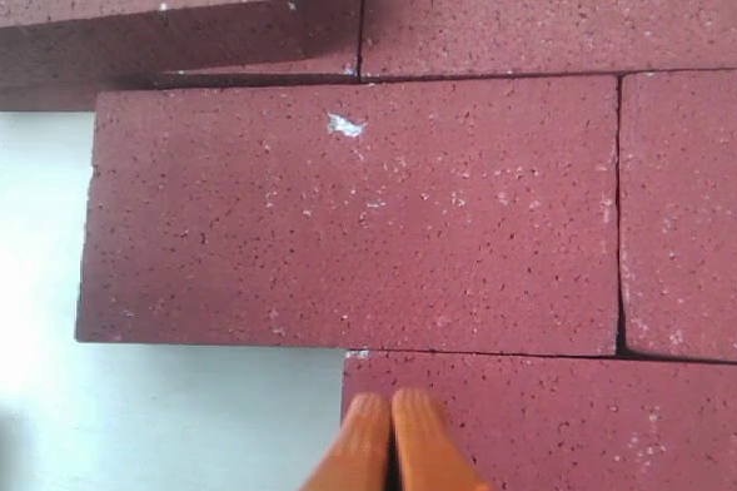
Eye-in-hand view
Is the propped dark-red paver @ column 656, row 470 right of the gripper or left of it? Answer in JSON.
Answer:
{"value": "right"}
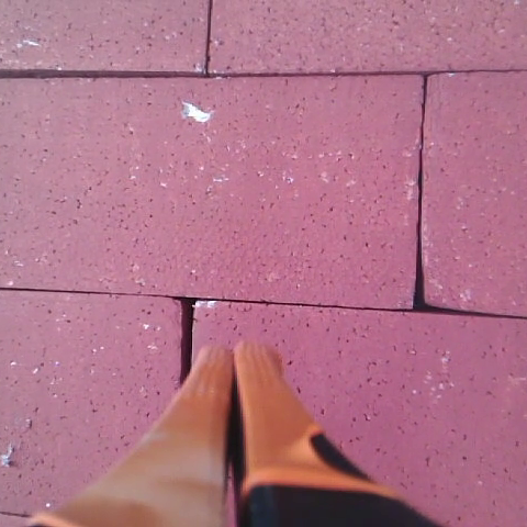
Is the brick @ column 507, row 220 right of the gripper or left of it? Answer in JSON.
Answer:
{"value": "right"}
